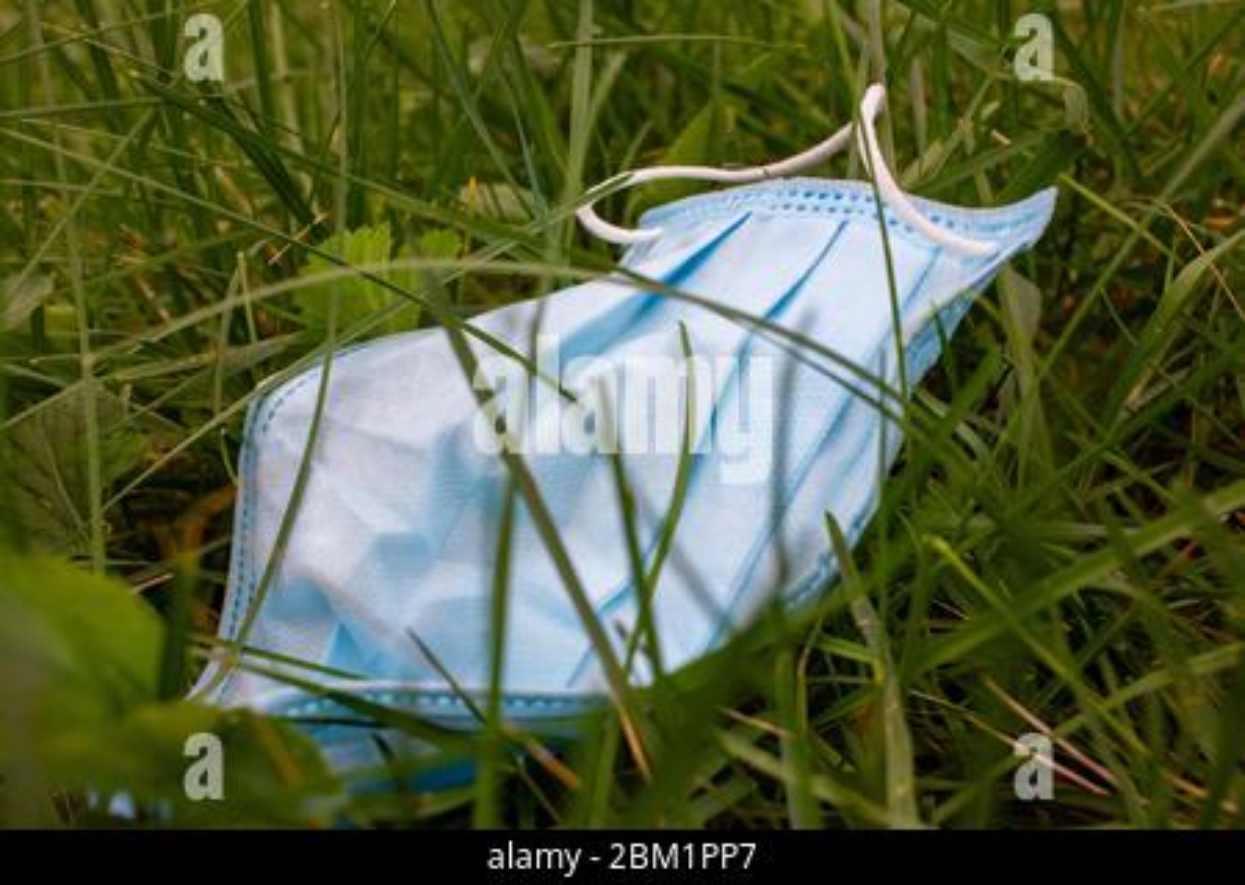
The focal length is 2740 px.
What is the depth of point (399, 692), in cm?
44.4
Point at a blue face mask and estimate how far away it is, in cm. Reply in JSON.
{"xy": [632, 410], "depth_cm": 50.6}
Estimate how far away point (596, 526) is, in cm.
49.0
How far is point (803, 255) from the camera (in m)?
0.533
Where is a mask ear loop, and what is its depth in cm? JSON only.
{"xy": [776, 172], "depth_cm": 56.9}
